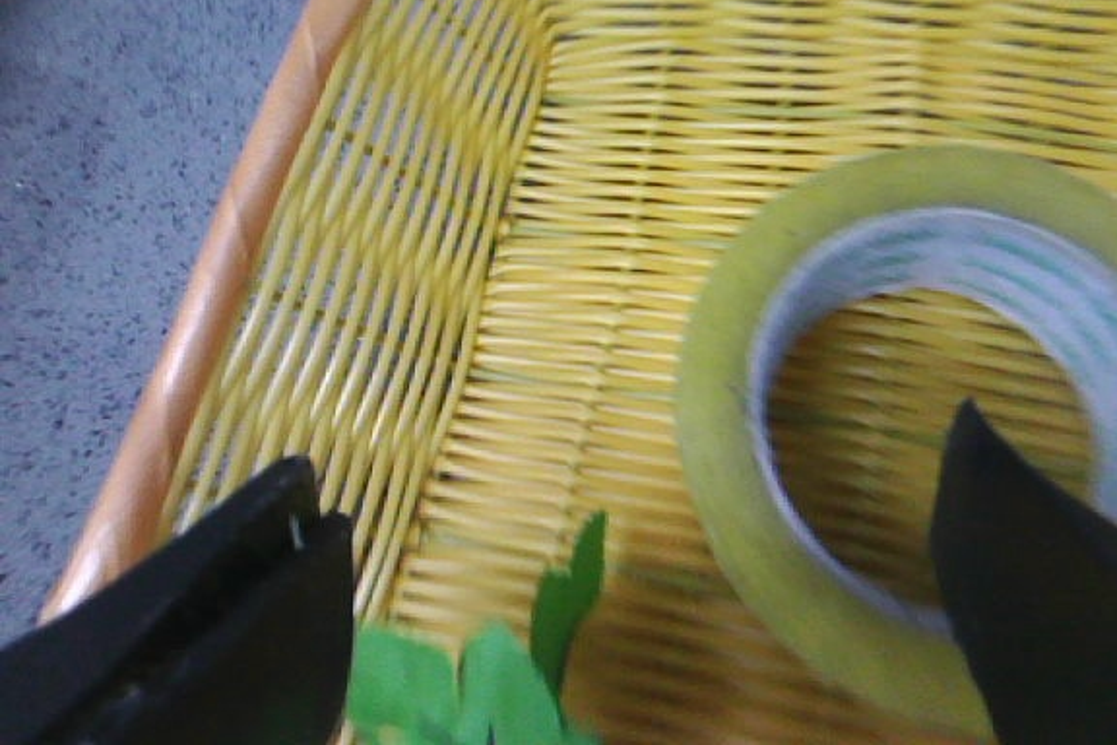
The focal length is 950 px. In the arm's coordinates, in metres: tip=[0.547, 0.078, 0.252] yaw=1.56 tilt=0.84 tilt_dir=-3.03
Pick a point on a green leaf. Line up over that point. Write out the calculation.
Green leaf: at (567, 598)
Where the gripper would land: (704, 624)
Error right in the picture ≈ -0.027 m
Error up in the picture ≈ 0.004 m
Picture right, in the arm's axes = (cos(yaw), sin(yaw)) = (cos(1.56), sin(1.56)) = (0.011, 1.000)
Picture up, in the arm's axes = (-sin(yaw), cos(yaw)) = (-1.000, 0.011)
Move = error right · picture right + error up · picture up = -0.027 · (0.011, 1.000) + 0.004 · (-1.000, 0.011) = (-0.004, -0.027) m
New position = tip + move = (0.547, 0.078) + (-0.004, -0.027) = (0.543, 0.051) m
Length of the move = √((-0.004)² + (-0.027)²) = 0.027 m
Lined up already (within 0.02 m)? 0.027 ≥ 0.02, so no
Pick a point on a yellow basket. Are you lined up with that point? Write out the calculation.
Yellow basket: at (588, 32)
Where the gripper would land: (704, 624)
Error right in the picture ≈ -0.025 m
Error up in the picture ≈ 0.167 m
Picture right, in the arm's axes = (cos(yaw), sin(yaw)) = (cos(1.56), sin(1.56)) = (0.011, 1.000)
Picture up, in the arm's axes = (-sin(yaw), cos(yaw)) = (-1.000, 0.011)
Move = error right · picture right + error up · picture up = -0.025 · (0.011, 1.000) + 0.167 · (-1.000, 0.011) = (-0.167, -0.023) m
New position = tip + move = (0.547, 0.078) + (-0.167, -0.023) = (0.380, 0.055) m
Length of the move = √((-0.167)² + (-0.023)²) = 0.169 m
Lined up (within 0.02 m)? 0.169 ≥ 0.02, so no
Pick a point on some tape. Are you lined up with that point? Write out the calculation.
Tape: at (997, 229)
Where the gripper would land: (704, 624)
Error right in the picture ≈ 0.070 m
Error up in the picture ≈ 0.074 m
Picture right, in the arm's axes = (cos(yaw), sin(yaw)) = (cos(1.56), sin(1.56)) = (0.011, 1.000)
Picture up, in the arm's axes = (-sin(yaw), cos(yaw)) = (-1.000, 0.011)
Move = error right · picture right + error up · picture up = 0.070 · (0.011, 1.000) + 0.074 · (-1.000, 0.011) = (-0.073, 0.071) m
New position = tip + move = (0.547, 0.078) + (-0.073, 0.071) = (0.474, 0.149) m
Length of the move = √((-0.073)² + 0.071²) = 0.102 m
Lined up (within 0.02 m)? 0.102 ≥ 0.02, so no
